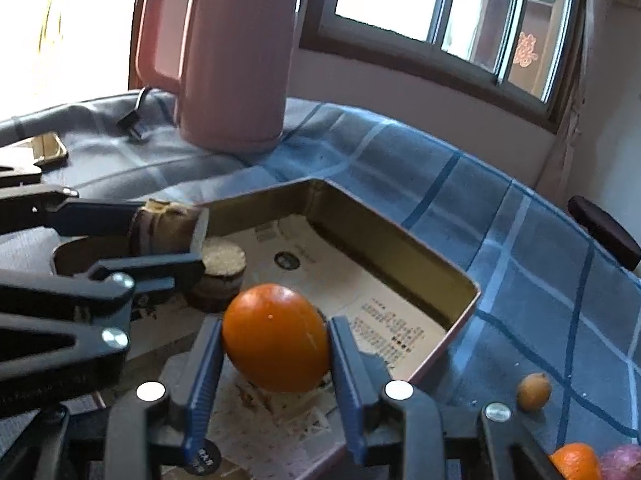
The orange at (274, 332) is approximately 34 mm in width.
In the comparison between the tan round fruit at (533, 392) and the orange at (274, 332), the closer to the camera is the orange.
